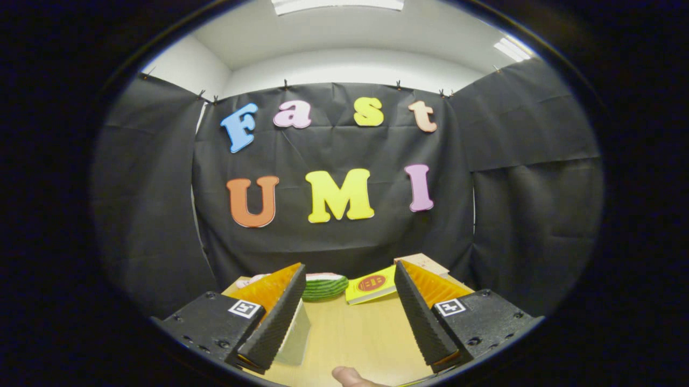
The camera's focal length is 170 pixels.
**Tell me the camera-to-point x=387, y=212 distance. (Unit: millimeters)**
930 millimeters

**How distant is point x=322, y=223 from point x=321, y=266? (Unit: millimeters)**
282 millimeters

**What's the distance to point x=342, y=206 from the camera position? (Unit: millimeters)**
913 millimeters

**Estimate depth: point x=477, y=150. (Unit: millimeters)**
842 millimeters

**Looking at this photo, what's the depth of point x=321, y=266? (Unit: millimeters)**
866 millimeters

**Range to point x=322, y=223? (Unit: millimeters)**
893 millimeters

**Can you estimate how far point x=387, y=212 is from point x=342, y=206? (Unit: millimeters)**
252 millimeters

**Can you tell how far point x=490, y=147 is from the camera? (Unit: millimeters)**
731 millimeters

